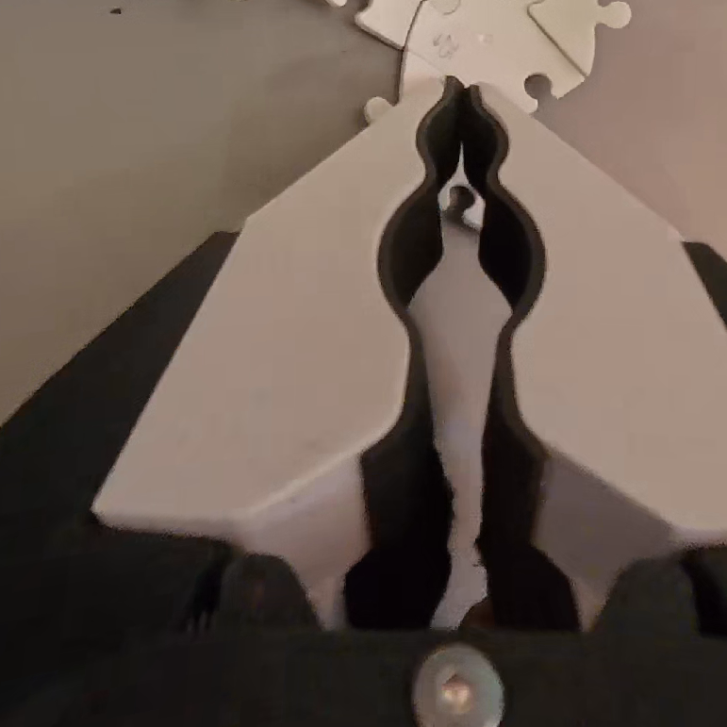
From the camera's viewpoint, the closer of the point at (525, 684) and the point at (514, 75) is the point at (525, 684).
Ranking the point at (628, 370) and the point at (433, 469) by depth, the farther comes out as the point at (433, 469).
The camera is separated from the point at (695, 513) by 6.7 centimetres.
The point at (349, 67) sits 14.0 centimetres from the camera.
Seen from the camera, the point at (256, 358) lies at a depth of 8.3 centimetres.
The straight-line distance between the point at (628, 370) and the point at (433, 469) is 7.6 centimetres.
